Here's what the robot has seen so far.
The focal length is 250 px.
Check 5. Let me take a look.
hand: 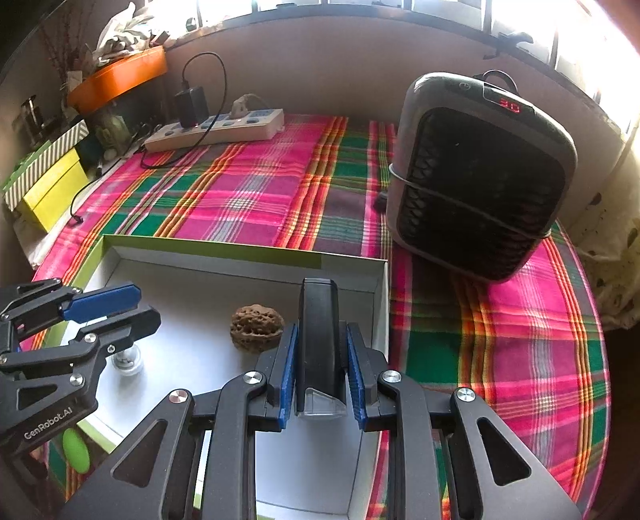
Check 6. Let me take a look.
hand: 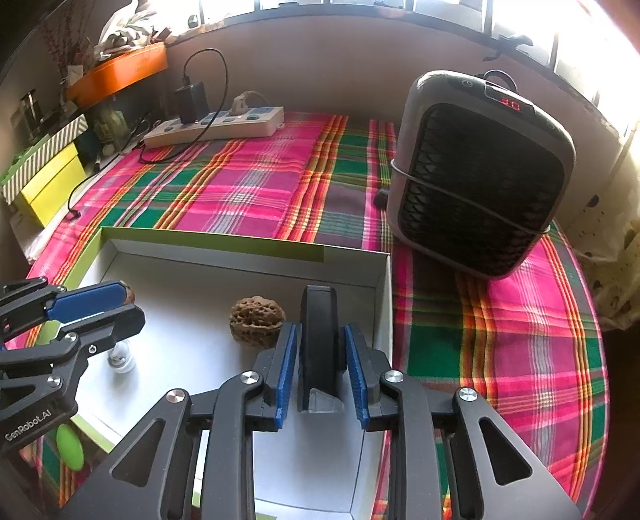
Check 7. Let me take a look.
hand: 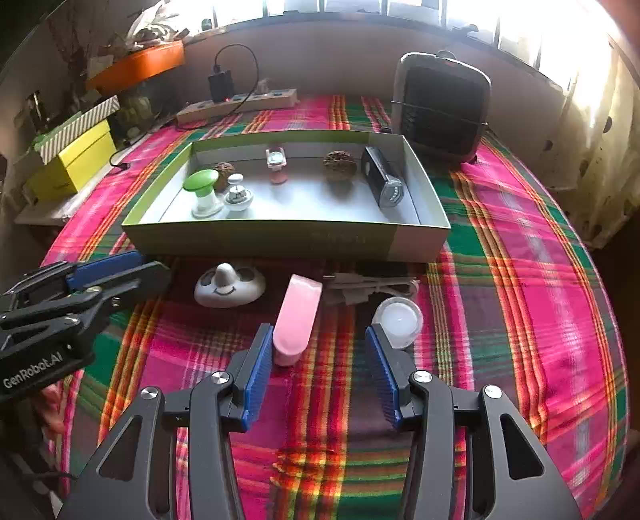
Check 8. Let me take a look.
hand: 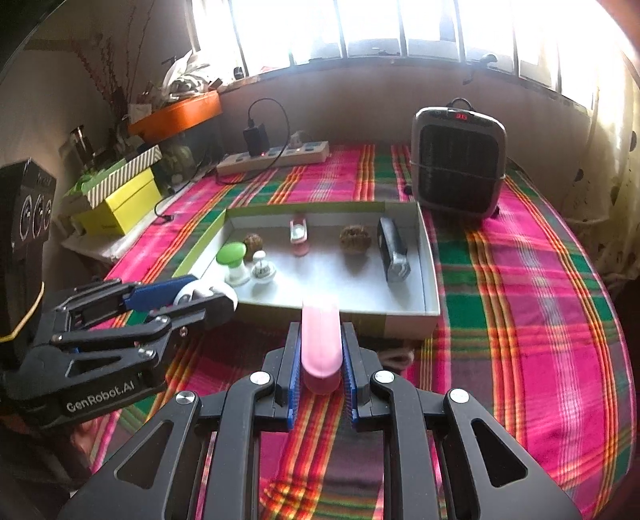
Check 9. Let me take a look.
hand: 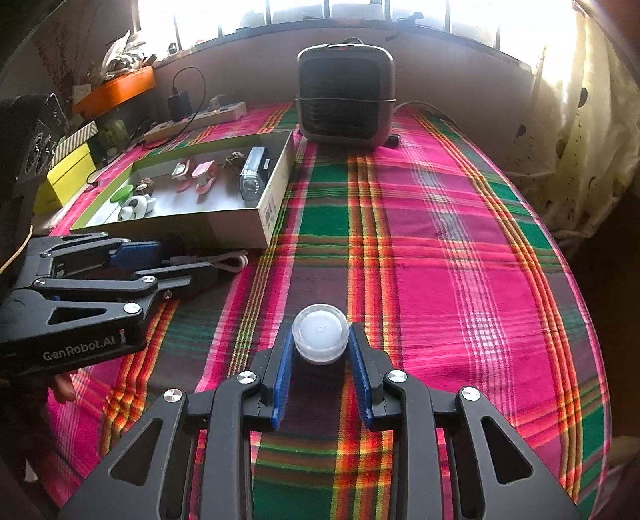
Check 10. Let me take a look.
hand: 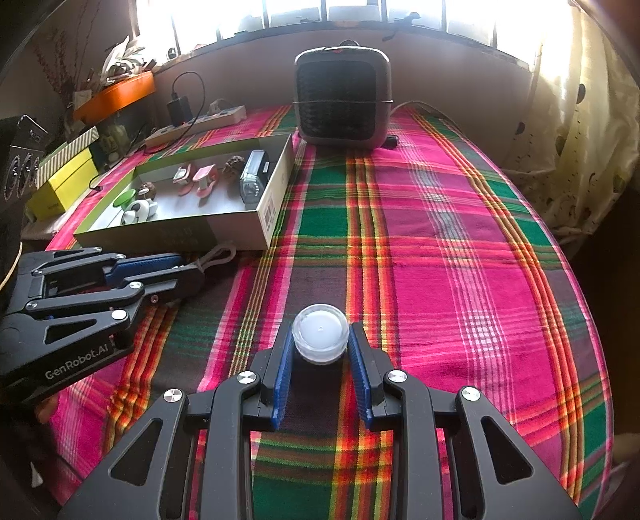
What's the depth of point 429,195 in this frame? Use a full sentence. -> The image puts point 429,195 at a depth of 21.0cm.
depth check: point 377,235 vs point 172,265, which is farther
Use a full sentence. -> When point 377,235 and point 172,265 are compared by camera distance, the farther is point 377,235.
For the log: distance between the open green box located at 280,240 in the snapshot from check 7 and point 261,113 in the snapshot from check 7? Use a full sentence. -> The 3D distance between the open green box located at 280,240 in the snapshot from check 7 and point 261,113 in the snapshot from check 7 comes to 35.8cm.
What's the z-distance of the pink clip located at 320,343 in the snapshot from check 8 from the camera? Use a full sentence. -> The camera is separated from the pink clip located at 320,343 in the snapshot from check 8 by 10.3cm.
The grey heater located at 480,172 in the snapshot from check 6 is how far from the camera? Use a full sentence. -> The grey heater located at 480,172 in the snapshot from check 6 has a depth from the camera of 10.7cm.
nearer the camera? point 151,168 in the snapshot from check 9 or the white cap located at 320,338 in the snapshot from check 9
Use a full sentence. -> Point 151,168 in the snapshot from check 9 and the white cap located at 320,338 in the snapshot from check 9 differ in depth, and the closer of them is the white cap located at 320,338 in the snapshot from check 9.
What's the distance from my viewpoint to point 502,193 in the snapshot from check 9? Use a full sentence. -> The camera is separated from point 502,193 in the snapshot from check 9 by 21.6cm.
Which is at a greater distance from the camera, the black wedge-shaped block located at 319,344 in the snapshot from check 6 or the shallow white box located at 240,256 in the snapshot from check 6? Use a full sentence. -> Comparing the shallow white box located at 240,256 in the snapshot from check 6 and the black wedge-shaped block located at 319,344 in the snapshot from check 6, the more distant object is the shallow white box.
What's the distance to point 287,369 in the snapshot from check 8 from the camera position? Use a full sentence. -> From the lens, point 287,369 in the snapshot from check 8 is about 8.4cm away.
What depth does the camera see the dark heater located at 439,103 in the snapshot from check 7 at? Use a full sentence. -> Judging by eye, the dark heater located at 439,103 in the snapshot from check 7 is 20.7cm from the camera.
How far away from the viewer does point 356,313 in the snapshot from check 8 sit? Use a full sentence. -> The distance from the camera to point 356,313 in the snapshot from check 8 is 16.2cm.
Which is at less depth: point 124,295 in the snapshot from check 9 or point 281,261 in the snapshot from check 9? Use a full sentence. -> Of point 124,295 in the snapshot from check 9 and point 281,261 in the snapshot from check 9, the lower depth value goes to point 124,295 in the snapshot from check 9.
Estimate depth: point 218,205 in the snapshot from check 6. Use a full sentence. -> The distance between the lens and point 218,205 in the snapshot from check 6 is 21.5cm.
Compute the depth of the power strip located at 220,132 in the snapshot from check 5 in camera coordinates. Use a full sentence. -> The power strip located at 220,132 in the snapshot from check 5 sits 30.4cm from the camera.
